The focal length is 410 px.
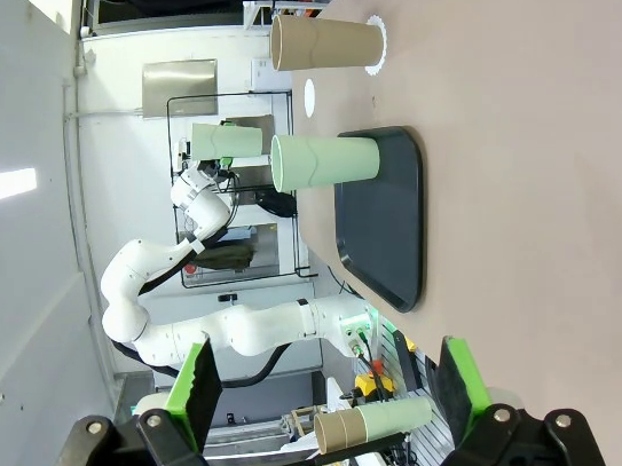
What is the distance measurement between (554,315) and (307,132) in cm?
83.8

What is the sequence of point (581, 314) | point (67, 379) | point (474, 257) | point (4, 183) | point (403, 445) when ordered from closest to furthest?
point (581, 314) < point (474, 257) < point (403, 445) < point (4, 183) < point (67, 379)

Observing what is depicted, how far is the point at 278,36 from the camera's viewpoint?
58.4 centimetres

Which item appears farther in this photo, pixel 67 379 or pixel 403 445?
pixel 67 379

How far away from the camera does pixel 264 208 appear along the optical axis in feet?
14.017

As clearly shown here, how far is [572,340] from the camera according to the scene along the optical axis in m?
0.290

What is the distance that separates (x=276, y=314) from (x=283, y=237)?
3.542 meters

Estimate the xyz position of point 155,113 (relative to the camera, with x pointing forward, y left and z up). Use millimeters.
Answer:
(3945, 1599, 1221)

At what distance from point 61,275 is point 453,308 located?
12.240 feet

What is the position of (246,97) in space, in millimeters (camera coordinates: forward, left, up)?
(4166, 674, 1414)

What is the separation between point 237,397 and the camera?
5107mm

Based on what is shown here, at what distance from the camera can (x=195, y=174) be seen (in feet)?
3.470

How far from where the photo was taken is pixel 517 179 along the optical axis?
347 mm

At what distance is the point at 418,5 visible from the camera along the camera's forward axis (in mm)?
460

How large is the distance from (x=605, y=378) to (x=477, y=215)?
0.215 meters

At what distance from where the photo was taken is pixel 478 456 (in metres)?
0.083

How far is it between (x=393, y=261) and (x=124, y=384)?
15.494ft

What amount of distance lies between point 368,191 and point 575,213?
1.412 feet

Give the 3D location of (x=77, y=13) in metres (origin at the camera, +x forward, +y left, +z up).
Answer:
(3.388, 2.420, 2.270)

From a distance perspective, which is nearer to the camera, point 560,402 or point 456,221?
point 560,402

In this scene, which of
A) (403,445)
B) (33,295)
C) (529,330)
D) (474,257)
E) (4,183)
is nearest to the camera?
(529,330)

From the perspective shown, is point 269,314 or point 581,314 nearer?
point 581,314

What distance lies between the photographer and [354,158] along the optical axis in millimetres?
615
